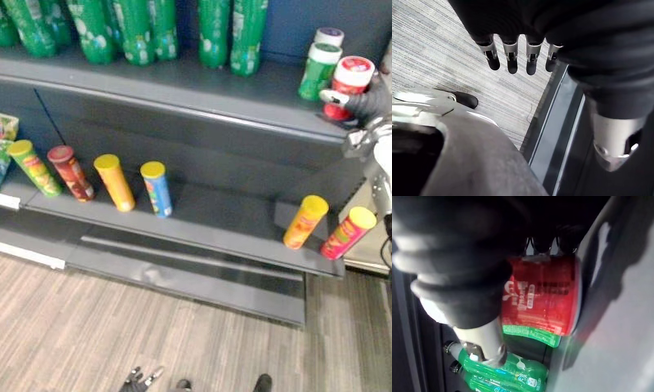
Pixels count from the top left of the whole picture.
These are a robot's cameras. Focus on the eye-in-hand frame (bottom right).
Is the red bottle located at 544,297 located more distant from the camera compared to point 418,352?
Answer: No.
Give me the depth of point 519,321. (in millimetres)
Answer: Roughly 95 millimetres.
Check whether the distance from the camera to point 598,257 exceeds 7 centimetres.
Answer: Yes.
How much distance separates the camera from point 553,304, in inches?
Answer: Roughly 3.5 inches.
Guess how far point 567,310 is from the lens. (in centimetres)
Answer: Roughly 8.8 centimetres.
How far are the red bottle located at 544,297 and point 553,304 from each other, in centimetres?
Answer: Roughly 0.8 centimetres.
